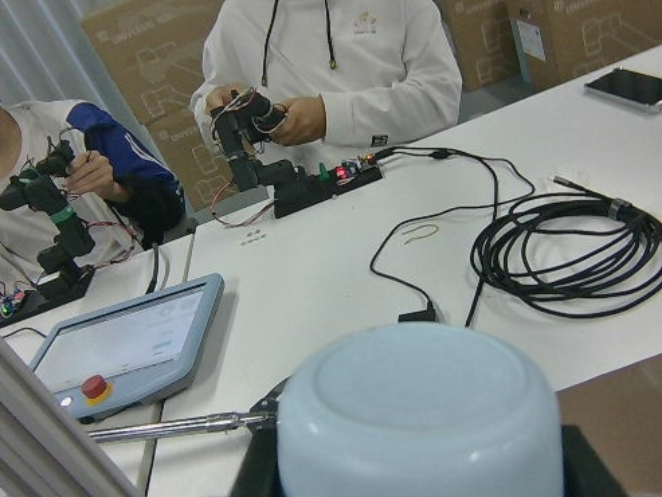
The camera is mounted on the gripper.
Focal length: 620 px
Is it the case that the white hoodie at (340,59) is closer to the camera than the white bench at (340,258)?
Nope.
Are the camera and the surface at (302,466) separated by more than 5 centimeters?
Yep.
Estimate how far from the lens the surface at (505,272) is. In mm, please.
The surface at (505,272) sits about 741 millimeters away.
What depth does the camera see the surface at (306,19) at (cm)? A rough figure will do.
The camera is 129 centimeters from the surface at (306,19).
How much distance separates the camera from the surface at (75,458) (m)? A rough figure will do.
Roughly 0.45 meters.
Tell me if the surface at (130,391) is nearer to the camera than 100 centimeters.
Yep.
